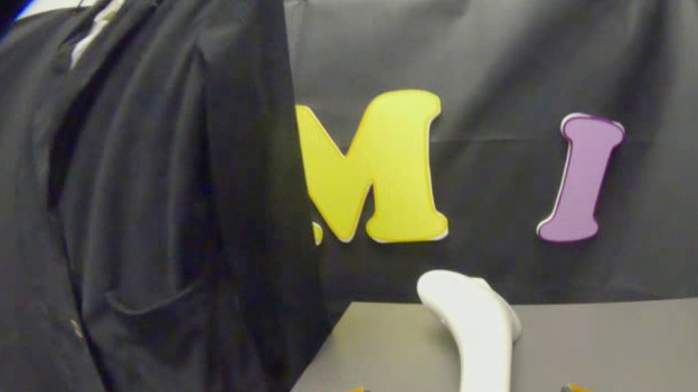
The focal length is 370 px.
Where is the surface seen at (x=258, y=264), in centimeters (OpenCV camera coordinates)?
(-7.4, 5.7, 28.2)

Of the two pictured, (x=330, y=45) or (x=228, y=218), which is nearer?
(x=228, y=218)

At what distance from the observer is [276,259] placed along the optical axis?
0.29 metres

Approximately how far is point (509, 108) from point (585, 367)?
549 mm

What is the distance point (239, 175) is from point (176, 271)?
90mm

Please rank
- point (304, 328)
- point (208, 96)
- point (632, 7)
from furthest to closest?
point (632, 7), point (304, 328), point (208, 96)

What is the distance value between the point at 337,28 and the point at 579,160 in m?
0.59

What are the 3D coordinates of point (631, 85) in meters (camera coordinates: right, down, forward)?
(0.544, -0.305, 0.568)

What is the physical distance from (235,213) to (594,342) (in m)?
0.36

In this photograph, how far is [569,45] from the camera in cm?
58.4

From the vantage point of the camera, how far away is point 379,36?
2.232 ft

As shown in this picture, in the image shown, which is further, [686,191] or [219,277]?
[686,191]

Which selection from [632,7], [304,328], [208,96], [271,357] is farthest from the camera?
[632,7]

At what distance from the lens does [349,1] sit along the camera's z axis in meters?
0.69

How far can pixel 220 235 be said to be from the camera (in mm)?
263

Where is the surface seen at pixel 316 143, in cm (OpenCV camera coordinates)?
(-7.0, -12.0, 73.1)

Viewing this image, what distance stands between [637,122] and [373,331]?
696 millimetres

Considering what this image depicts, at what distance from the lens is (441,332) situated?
0.35 m

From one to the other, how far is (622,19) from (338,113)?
2.108 ft

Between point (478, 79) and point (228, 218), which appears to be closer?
point (228, 218)

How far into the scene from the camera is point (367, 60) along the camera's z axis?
0.69 m

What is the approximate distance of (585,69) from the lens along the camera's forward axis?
1.919 feet

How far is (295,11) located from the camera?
726 mm
